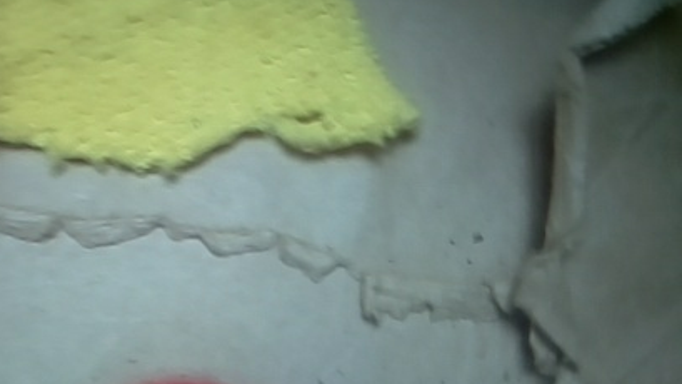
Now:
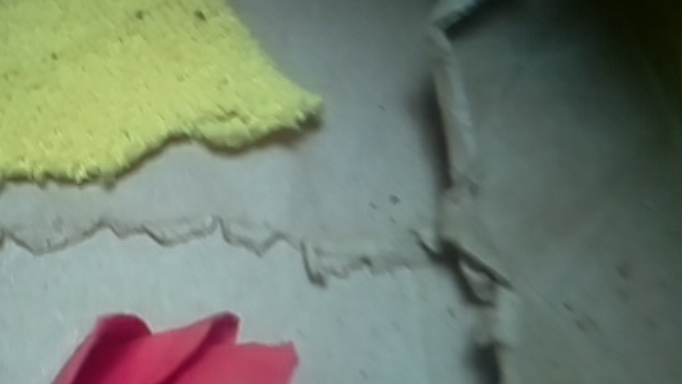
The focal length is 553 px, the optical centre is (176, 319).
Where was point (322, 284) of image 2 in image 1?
[374, 324]
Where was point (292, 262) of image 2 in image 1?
[348, 295]
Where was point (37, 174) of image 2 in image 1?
[97, 159]
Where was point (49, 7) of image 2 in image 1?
out of view
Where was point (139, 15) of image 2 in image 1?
out of view
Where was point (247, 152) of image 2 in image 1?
[325, 160]
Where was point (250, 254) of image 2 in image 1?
[305, 279]
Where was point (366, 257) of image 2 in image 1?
[428, 302]
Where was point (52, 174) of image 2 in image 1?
[113, 161]
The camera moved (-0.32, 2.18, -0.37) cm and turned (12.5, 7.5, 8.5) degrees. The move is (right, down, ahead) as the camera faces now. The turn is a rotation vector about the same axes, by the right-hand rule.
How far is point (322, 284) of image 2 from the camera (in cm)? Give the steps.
Same point in image 1: (374, 324)
Lens distortion: small
Without the rotation = (374, 324) rotated by (-12.5, -7.5, -8.5) degrees = (306, 420)
Parallax in y = 420 - 284 = 136 px
Pixels from centre = 420 - 319 = 101 px
Depth = (focal length × move down - pixels from centre × move ahead) / parallax = (553 × 2.18 - 101 × (-0.37)) / 136 = (1205.54 - (-37.37)) / 136 = 1242.91 / 136 = 9.1 cm
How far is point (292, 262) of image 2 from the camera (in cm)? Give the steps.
Same point in image 1: (348, 295)
Lens distortion: small
Without the rotation = (348, 295) rotated by (-12.5, -7.5, -8.5) degrees = (276, 396)
Parallax in y = 396 - 262 = 134 px
Pixels from centre = 396 - 319 = 77 px
Depth = (focal length × move down - pixels from centre × move ahead) / parallax = (553 × 2.18 - 77 × (-0.37)) / 134 = (1205.54 - (-28.49)) / 134 = 1234.03 / 134 = 9.2 cm
